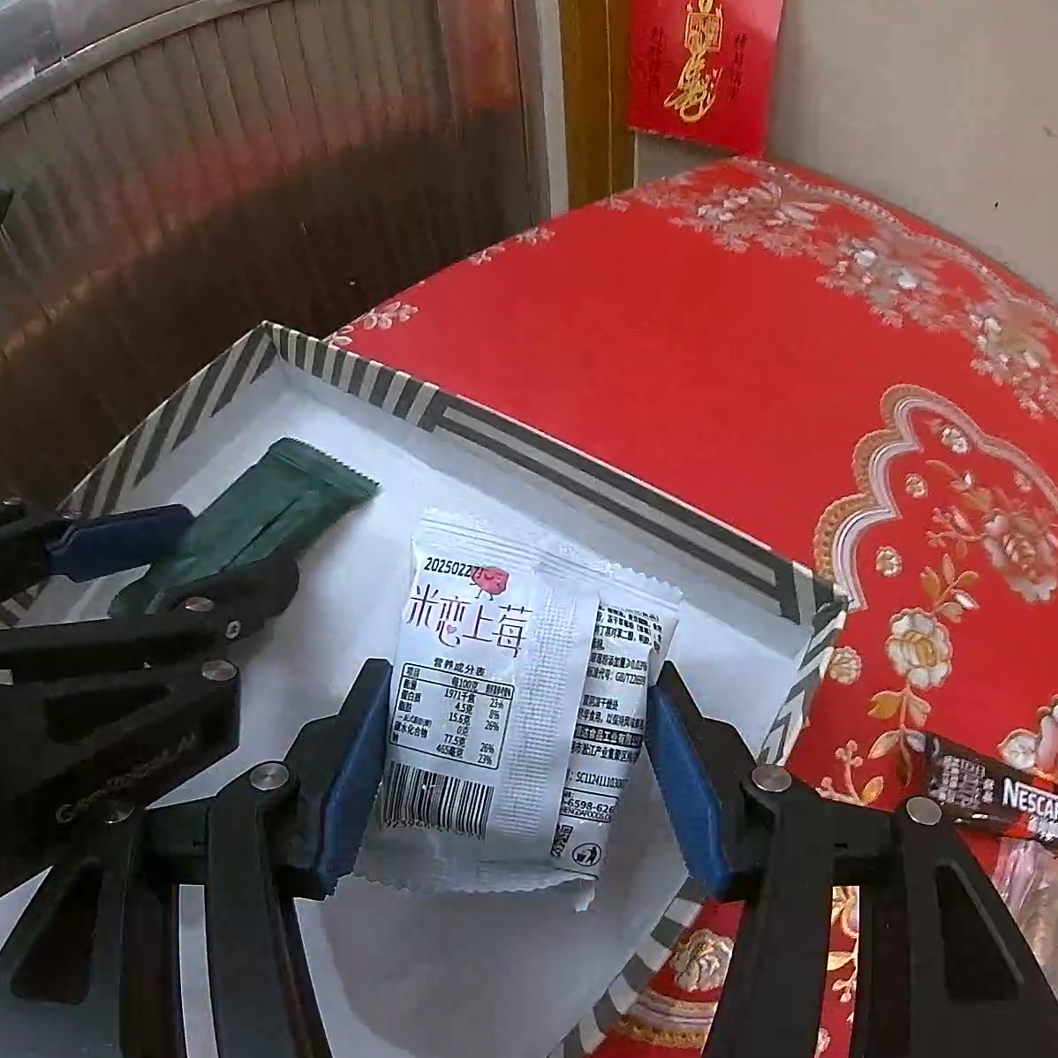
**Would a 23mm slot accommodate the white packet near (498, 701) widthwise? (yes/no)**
no

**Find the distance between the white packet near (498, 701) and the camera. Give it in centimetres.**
10.2

